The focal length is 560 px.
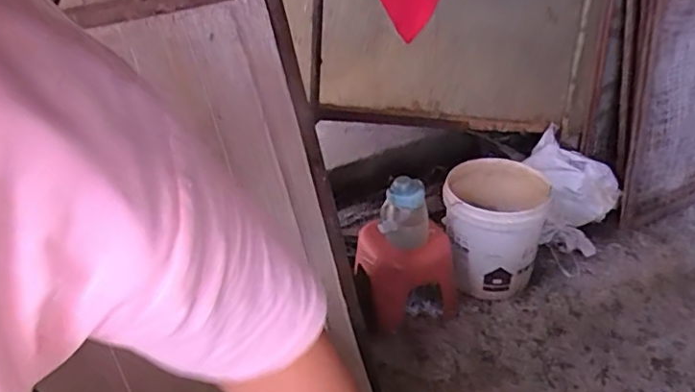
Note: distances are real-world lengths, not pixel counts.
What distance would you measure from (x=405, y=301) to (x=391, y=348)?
0.162 m

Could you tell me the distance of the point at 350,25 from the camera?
139.9 cm

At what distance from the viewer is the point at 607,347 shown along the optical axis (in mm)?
1533

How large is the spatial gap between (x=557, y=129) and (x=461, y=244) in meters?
0.680

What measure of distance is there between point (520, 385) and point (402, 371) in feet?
1.009

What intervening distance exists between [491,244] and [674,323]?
60.5 cm

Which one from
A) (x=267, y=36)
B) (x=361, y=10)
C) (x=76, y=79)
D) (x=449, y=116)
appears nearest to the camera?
(x=76, y=79)

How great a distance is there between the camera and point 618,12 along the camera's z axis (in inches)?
75.14

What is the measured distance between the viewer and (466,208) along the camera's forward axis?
5.165ft

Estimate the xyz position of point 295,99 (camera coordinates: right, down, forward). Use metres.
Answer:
(-0.108, -0.199, 1.155)

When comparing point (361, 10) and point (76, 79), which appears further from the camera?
point (361, 10)

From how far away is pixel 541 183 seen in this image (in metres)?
1.673

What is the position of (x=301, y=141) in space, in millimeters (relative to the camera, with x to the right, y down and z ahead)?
(-96, -115, 1181)

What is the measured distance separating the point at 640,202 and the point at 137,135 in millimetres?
2164

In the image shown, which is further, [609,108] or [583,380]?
[609,108]

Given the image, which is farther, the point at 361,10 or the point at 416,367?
the point at 416,367

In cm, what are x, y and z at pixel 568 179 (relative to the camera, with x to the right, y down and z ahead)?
(77.8, -5.9, 197.0)

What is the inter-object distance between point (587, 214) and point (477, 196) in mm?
532

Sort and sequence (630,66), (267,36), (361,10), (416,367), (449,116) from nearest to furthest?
(267,36), (361,10), (416,367), (449,116), (630,66)

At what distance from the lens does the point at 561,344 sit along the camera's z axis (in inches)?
62.06

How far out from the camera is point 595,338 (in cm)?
156.6

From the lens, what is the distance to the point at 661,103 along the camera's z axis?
1.894 meters

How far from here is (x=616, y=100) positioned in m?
2.005
